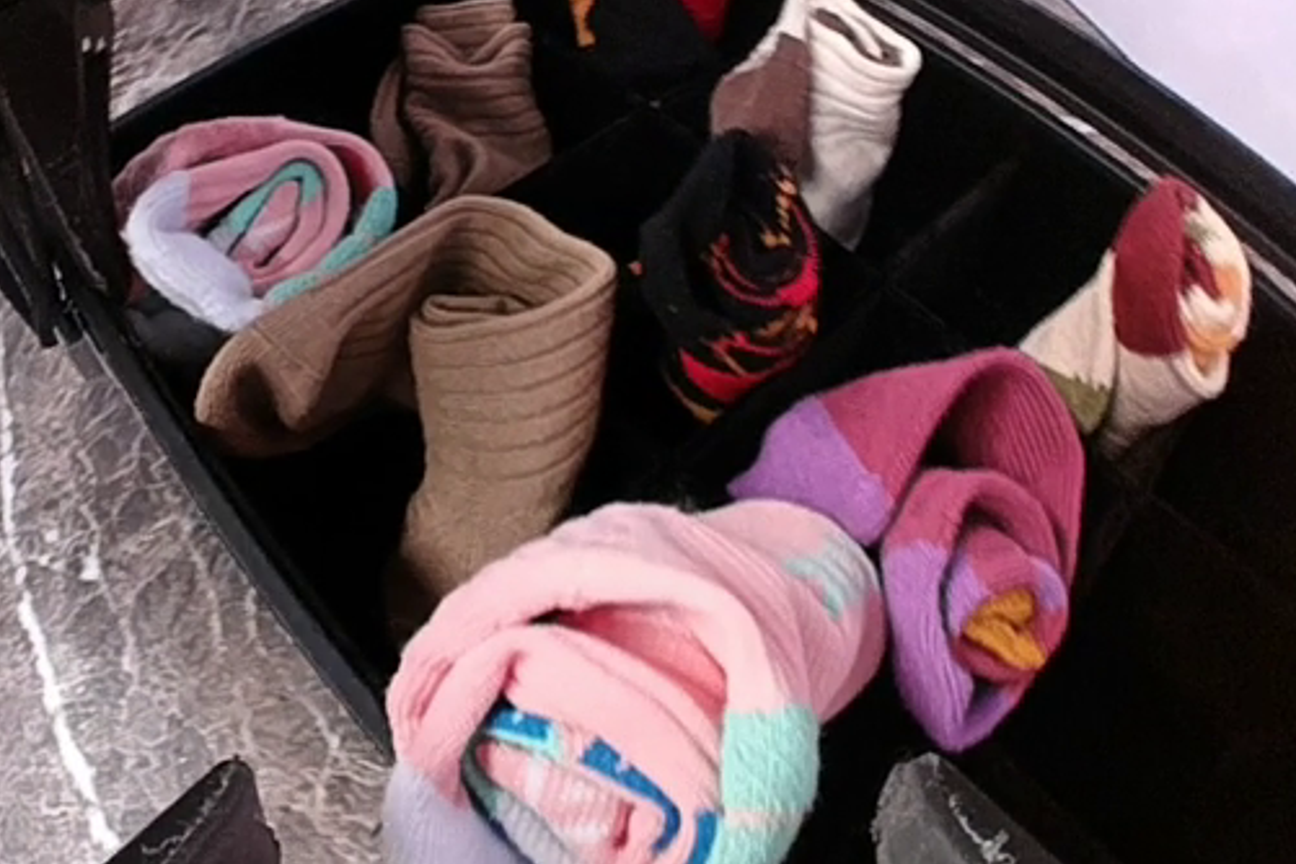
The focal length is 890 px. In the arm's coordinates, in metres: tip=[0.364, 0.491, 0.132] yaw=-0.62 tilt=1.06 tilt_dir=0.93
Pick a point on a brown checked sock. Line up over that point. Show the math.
Brown checked sock: at (482, 303)
Spot straight below the gripper: (576, 829)
Gap right in the image ~ -0.018 m
Gap up in the image ~ 0.105 m
Image right, in the arm's axes = (cos(yaw), sin(yaw)) = (cos(-0.62), sin(-0.62)) = (0.814, -0.581)
Image up, in the arm's axes = (-sin(yaw), cos(yaw)) = (0.581, 0.814)
Move = gap right * image right + gap up * image up = -0.018 * (0.814, -0.581) + 0.105 * (0.581, 0.814) = (0.046, 0.096) m
Target = tip + move = (0.364, 0.491) + (0.046, 0.096) = (0.410, 0.587) m
Distance to move = sqrt(0.046**2 + 0.096**2) = 0.106 m
Already lined up (within 0.02 m)? 0.106 >= 0.02, so no
